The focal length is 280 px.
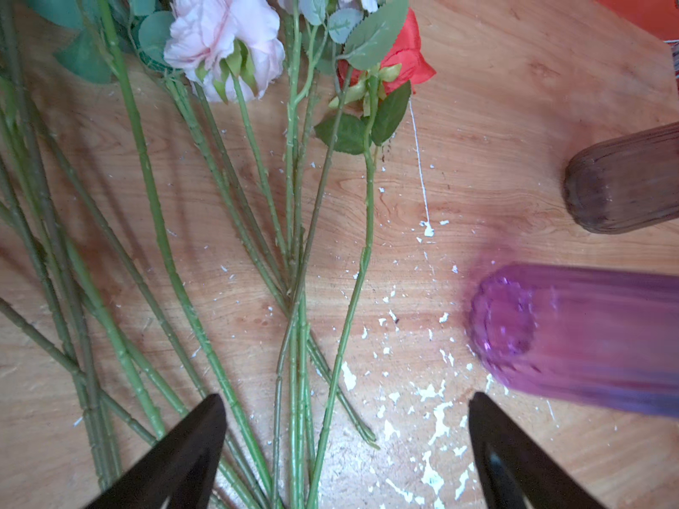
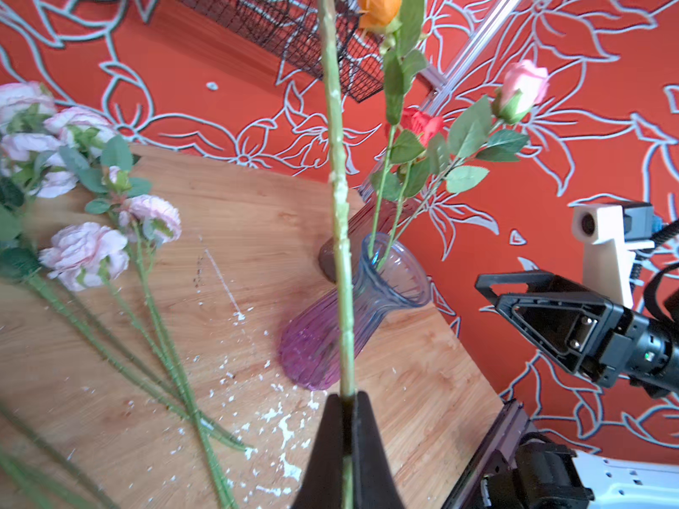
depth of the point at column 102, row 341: 12.4 inches
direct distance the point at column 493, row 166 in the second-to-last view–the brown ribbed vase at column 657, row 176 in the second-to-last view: 6.2 inches
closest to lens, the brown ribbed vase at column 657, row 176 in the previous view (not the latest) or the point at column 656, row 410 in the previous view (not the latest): the point at column 656, row 410 in the previous view (not the latest)
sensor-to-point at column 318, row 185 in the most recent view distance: 32.9 inches
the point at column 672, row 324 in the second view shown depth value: 10.4 inches
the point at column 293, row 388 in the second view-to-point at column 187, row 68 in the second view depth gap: 3.6 inches
